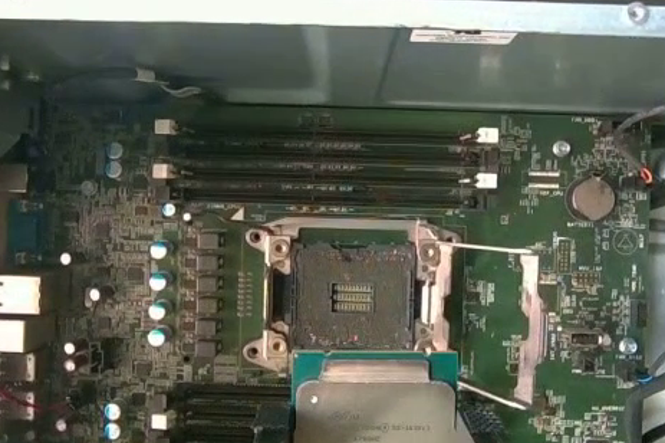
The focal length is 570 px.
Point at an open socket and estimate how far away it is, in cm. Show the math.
Pixel: (345, 292)
Edge pixels: (263, 293), (445, 298)
Apparent size = sqrt((445 - 263)^2 + (298 - 293)^2) = 182 px
True size ≈ 8.6 cm
Depth = focal length * true size / apparent size = 570 * 8.6 / 182 = 26.9 cm
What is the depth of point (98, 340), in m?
0.277
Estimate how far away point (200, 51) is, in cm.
20.0
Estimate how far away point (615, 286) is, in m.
0.277
